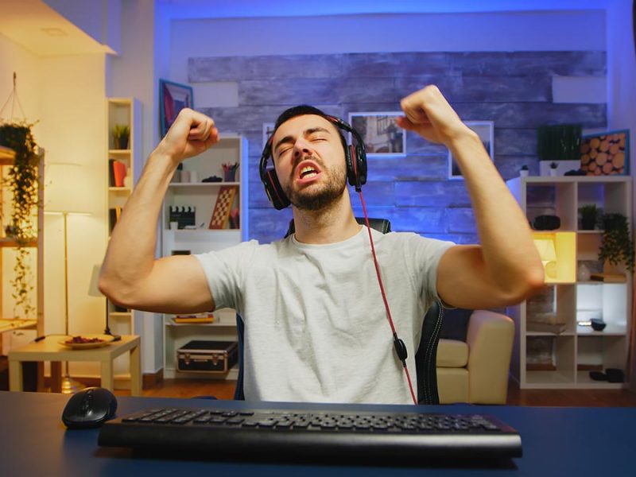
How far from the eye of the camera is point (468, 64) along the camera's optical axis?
14.1 ft

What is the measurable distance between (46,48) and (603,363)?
5375mm

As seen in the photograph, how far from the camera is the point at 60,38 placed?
12.0ft

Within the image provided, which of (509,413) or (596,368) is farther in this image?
(596,368)

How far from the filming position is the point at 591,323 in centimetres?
399

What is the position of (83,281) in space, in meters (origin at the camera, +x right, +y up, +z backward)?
(-1.98, -0.36, -4.04)

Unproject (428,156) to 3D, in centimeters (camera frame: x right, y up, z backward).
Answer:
(100, 74, -434)

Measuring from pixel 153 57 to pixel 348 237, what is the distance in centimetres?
343

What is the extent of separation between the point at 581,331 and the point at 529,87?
2.16 metres

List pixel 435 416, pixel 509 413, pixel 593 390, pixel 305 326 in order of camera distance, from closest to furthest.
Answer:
pixel 435 416, pixel 509 413, pixel 305 326, pixel 593 390

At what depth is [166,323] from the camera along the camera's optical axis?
13.5 feet

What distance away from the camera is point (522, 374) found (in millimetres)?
3877

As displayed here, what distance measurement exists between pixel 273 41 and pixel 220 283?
378 cm

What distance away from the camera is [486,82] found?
4312mm

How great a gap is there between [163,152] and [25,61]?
3559 mm

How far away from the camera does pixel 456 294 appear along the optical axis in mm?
1071

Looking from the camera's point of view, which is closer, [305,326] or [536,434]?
[536,434]

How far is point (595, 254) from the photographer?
4.24 m

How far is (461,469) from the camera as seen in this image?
515 millimetres

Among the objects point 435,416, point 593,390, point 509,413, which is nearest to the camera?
point 435,416

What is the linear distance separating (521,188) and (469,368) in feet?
5.09

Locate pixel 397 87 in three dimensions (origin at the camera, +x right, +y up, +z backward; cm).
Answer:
(73, 137, -436)

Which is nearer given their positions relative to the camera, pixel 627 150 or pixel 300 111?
pixel 300 111
